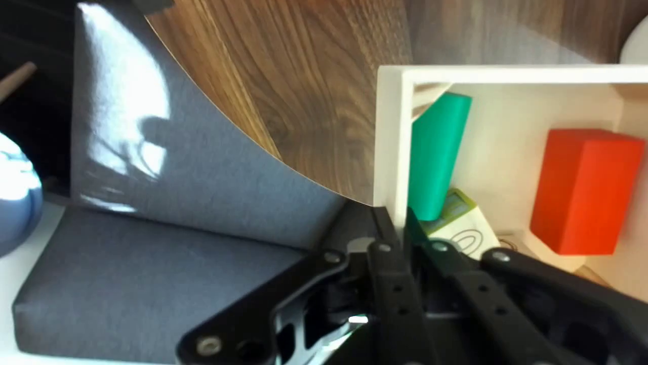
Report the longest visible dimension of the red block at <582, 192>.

6.9cm

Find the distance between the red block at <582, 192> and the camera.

19.0cm

